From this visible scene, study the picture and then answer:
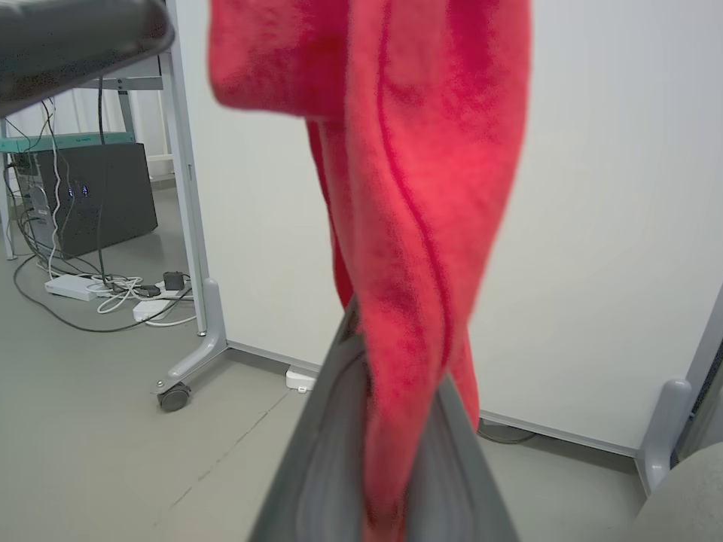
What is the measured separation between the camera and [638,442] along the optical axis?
2.021 feet

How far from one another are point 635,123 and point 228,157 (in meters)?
0.705

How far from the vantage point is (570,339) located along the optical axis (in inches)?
23.75

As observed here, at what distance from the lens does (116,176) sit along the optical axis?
72.66 inches

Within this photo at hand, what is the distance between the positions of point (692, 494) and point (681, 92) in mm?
470

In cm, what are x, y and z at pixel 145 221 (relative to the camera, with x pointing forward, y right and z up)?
(210.3, -118.6, 27.1)

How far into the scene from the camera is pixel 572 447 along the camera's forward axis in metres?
0.728

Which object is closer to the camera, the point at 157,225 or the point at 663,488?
the point at 663,488

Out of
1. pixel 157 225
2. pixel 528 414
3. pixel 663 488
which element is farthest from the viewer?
pixel 157 225

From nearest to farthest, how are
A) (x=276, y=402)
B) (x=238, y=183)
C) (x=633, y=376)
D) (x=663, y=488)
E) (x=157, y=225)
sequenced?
(x=663, y=488), (x=633, y=376), (x=238, y=183), (x=276, y=402), (x=157, y=225)

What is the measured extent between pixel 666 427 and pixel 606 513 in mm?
180

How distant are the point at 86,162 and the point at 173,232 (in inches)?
21.55

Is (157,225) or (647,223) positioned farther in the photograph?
(157,225)

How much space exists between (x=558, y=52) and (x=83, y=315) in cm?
145.2

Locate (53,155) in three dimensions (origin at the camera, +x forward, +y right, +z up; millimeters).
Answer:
(1530, -1240, 466)

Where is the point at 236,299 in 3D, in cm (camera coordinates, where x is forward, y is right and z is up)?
(89.6, -29.4, -6.7)

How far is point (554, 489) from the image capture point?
0.642 m

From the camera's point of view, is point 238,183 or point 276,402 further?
point 276,402

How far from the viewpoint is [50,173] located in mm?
1537

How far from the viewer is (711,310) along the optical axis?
19.70 inches

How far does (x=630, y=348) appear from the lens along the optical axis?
56.8cm

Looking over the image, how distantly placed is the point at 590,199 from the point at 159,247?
76.43 inches

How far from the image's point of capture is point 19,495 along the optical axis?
64.8 centimetres
